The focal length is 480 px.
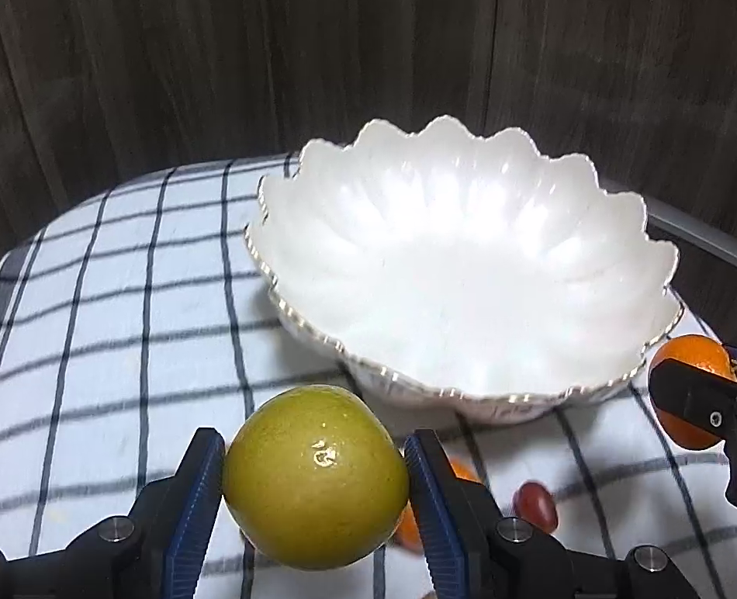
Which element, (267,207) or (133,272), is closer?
(267,207)

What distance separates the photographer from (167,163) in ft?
2.103

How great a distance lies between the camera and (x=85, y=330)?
0.292 m

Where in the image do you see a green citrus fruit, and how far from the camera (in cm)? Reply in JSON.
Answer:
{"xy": [315, 477], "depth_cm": 9.4}

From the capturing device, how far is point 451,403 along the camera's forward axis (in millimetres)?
210

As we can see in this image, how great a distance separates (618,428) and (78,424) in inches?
12.71

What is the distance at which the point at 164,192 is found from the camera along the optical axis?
1.394ft

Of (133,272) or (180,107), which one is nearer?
(133,272)

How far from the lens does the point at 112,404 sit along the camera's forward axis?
0.251 m

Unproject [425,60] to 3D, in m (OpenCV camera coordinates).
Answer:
(0.087, -0.335, 0.610)

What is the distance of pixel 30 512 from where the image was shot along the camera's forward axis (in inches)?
7.56

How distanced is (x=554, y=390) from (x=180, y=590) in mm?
237

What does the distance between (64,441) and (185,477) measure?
20.5 centimetres

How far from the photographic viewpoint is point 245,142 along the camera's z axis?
771 millimetres

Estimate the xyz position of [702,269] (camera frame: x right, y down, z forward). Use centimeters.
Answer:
(47.6, -4.6, 55.5)

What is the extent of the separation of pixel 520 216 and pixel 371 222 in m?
0.125

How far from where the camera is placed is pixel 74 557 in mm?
56

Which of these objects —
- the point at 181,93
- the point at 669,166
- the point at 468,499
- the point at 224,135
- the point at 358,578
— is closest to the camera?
the point at 468,499
